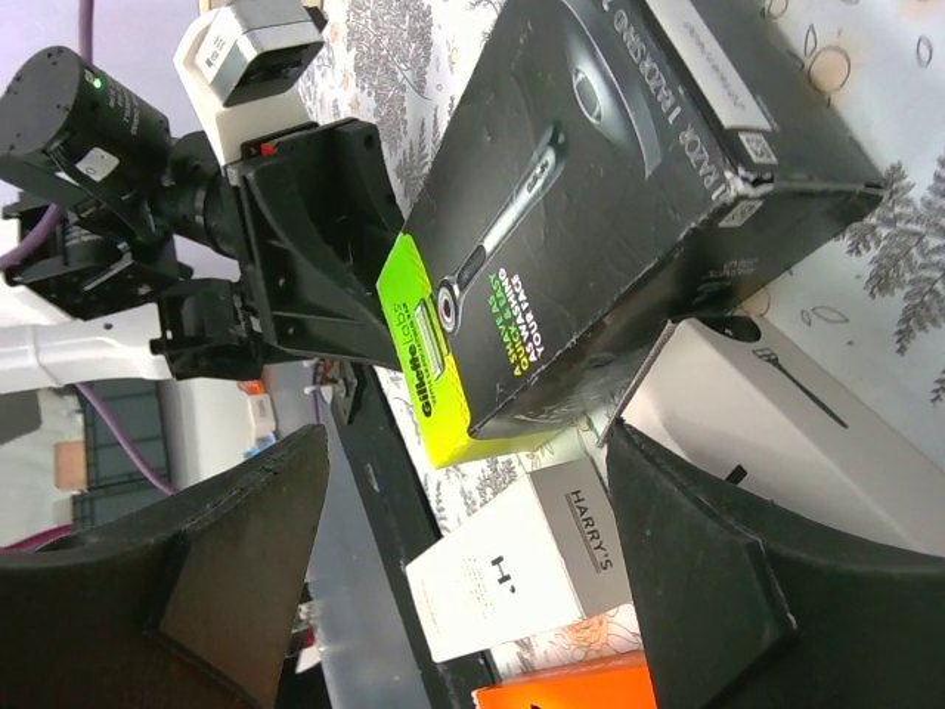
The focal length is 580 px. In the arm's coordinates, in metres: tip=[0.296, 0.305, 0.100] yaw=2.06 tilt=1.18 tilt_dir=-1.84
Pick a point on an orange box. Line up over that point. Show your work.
Orange box: at (609, 683)
Going straight down, the gripper lands at: (619, 409)
Offset right in the image ~ -0.011 m
Offset up in the image ~ -0.106 m
Image right, in the arm's axes = (cos(yaw), sin(yaw)) = (cos(2.06), sin(2.06)) = (-0.470, 0.883)
Image up, in the arm's axes = (-sin(yaw), cos(yaw)) = (-0.883, -0.470)
Move = offset right * image right + offset up * image up = -0.011 * (-0.470, 0.883) + (-0.106) * (-0.883, -0.470) = (0.099, 0.040) m
New position = tip + move = (0.296, 0.305) + (0.099, 0.040) = (0.395, 0.345) m
Distance to move = sqrt(0.099**2 + 0.040**2) = 0.107 m
Lined up before the move (within 0.02 m)? 0.107 >= 0.02, so no
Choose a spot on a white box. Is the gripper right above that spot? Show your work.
White box: at (533, 564)
Going straight down, the gripper lands at: (619, 409)
Offset right in the image ~ -0.044 m
Offset up in the image ~ -0.073 m
Image right, in the arm's axes = (cos(yaw), sin(yaw)) = (cos(2.06), sin(2.06)) = (-0.470, 0.883)
Image up, in the arm's axes = (-sin(yaw), cos(yaw)) = (-0.883, -0.470)
Move = offset right * image right + offset up * image up = -0.044 * (-0.470, 0.883) + (-0.073) * (-0.883, -0.470) = (0.085, -0.005) m
New position = tip + move = (0.296, 0.305) + (0.085, -0.005) = (0.381, 0.300) m
Distance to move = sqrt(0.085**2 + (-0.005)**2) = 0.085 m
Lined up (within 0.02 m)? 0.085 >= 0.02, so no
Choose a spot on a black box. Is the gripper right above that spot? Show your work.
Black box: at (641, 161)
Going straight down, the gripper lands at: (619, 409)
Offset right in the image ~ 0.026 m
Offset up in the image ~ 0.066 m
Image right, in the arm's axes = (cos(yaw), sin(yaw)) = (cos(2.06), sin(2.06)) = (-0.470, 0.883)
Image up, in the arm's axes = (-sin(yaw), cos(yaw)) = (-0.883, -0.470)
Move = offset right * image right + offset up * image up = 0.026 * (-0.470, 0.883) + 0.066 * (-0.883, -0.470) = (-0.070, -0.008) m
New position = tip + move = (0.296, 0.305) + (-0.070, -0.008) = (0.226, 0.297) m
Distance to move = sqrt((-0.070)**2 + (-0.008)**2) = 0.070 m
Lined up (within 0.02 m)? 0.070 >= 0.02, so no
